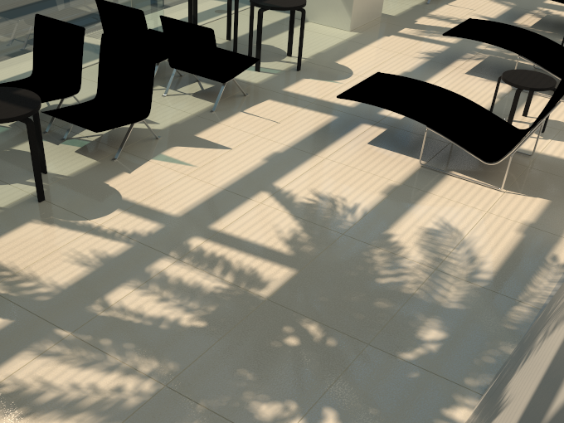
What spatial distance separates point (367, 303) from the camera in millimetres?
5227

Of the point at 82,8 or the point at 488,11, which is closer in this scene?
the point at 82,8

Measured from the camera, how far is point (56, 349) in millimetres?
4545

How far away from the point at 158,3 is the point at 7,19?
6.43ft

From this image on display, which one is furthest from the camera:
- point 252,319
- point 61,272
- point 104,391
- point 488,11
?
point 488,11

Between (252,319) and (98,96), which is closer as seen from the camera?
(252,319)

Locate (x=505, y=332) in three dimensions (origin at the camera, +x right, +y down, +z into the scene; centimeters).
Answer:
(156, 84, 505)

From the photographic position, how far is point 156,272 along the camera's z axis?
5.37m

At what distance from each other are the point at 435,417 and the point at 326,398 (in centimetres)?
66

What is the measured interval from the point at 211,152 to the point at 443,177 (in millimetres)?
2238

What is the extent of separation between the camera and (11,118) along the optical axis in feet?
18.8

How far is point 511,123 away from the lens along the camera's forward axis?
7978mm

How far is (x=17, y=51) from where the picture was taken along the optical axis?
8027 mm

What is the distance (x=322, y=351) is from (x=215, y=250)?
1398mm

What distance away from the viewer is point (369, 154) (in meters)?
7.38

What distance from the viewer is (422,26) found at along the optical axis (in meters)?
11.3

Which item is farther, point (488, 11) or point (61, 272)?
point (488, 11)

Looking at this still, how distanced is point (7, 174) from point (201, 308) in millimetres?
2632

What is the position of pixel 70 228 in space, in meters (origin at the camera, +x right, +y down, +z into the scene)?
(-1.71, 0.14, 5.82)

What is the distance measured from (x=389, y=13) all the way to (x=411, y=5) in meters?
0.68

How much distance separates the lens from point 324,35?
10633 millimetres

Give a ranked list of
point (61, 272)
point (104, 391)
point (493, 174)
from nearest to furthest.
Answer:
point (104, 391) → point (61, 272) → point (493, 174)

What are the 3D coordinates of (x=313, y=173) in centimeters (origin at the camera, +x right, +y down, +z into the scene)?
(29, -34, 694)
